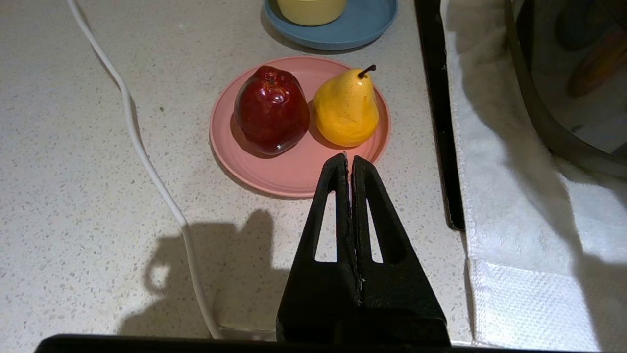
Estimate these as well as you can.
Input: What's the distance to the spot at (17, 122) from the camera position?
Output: Somewhere near 0.38 metres.
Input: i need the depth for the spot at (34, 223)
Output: 0.32 metres, roughly.
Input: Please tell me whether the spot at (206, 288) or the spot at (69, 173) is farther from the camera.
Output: Looks like the spot at (69, 173).
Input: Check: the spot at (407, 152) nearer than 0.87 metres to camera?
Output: yes
